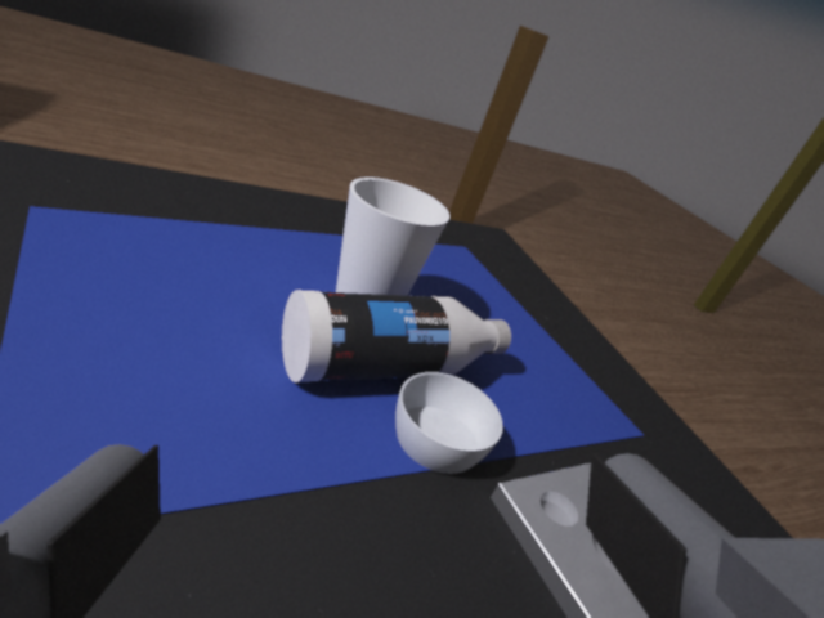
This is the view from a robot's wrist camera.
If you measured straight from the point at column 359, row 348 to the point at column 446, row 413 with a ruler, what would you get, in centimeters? 9.0
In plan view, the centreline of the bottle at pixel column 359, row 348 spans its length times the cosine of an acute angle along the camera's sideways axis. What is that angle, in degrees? 24
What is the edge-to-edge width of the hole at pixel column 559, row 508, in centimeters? 2.7
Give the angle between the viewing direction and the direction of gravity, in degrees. 60
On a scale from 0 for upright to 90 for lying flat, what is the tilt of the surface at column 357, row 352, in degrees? 18
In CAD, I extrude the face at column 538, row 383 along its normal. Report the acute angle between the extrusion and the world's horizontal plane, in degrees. 90
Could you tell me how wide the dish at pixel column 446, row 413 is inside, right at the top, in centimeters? 7.3
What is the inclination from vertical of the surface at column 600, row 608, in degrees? 90
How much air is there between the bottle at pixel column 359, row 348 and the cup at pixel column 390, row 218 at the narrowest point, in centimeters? 2.8
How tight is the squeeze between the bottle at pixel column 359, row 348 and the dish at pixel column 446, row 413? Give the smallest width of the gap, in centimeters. 0.8
